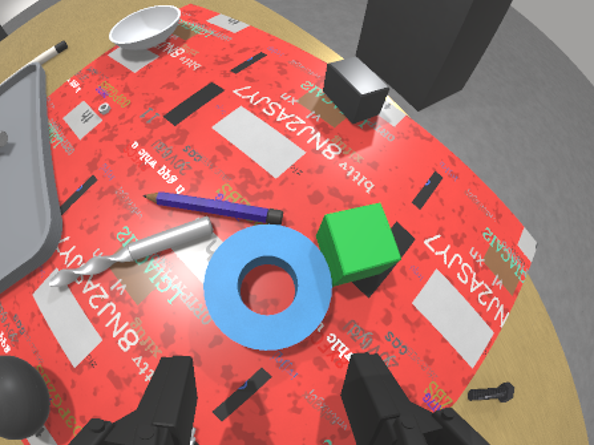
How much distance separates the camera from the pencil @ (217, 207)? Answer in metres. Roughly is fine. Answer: 0.18
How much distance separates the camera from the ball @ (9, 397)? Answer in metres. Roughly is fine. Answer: 0.09
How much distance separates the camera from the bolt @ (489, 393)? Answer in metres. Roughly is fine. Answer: 0.15
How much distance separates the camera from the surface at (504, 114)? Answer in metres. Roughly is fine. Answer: 1.46
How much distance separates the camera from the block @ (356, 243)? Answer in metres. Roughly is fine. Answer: 0.15
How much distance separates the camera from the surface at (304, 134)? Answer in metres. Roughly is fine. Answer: 0.22
